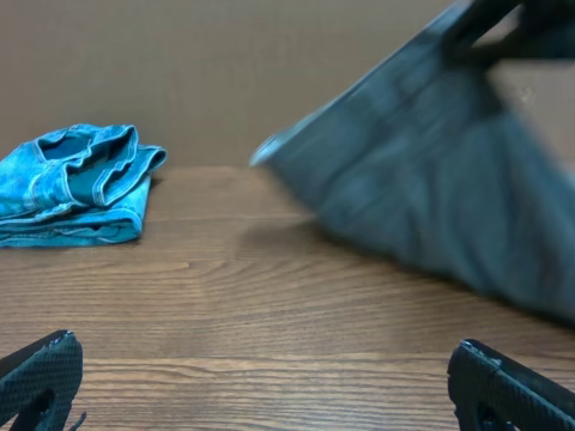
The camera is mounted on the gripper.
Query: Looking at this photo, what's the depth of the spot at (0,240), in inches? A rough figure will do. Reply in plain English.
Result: The spot at (0,240) sits 16in from the camera.
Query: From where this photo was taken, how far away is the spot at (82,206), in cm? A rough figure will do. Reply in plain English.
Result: The spot at (82,206) lies at roughly 40cm from the camera.
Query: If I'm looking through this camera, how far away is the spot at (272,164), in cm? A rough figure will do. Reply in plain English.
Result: The distance from the camera to the spot at (272,164) is 37cm.
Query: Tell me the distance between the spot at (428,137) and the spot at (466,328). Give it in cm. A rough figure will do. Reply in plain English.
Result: The distance of the spot at (428,137) from the spot at (466,328) is about 16cm.
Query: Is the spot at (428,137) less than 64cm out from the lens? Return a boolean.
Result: true
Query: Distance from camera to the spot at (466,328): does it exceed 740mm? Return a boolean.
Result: false
